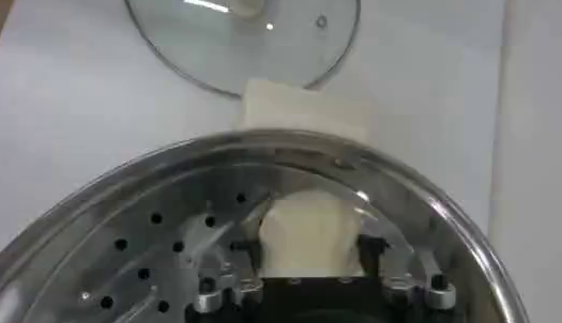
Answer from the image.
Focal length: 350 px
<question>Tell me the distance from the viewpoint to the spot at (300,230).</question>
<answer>About 0.195 m</answer>
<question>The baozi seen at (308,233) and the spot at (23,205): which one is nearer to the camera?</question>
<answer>The baozi seen at (308,233)</answer>
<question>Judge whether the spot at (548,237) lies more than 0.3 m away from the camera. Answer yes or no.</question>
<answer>Yes</answer>
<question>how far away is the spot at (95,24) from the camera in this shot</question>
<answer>About 0.374 m</answer>
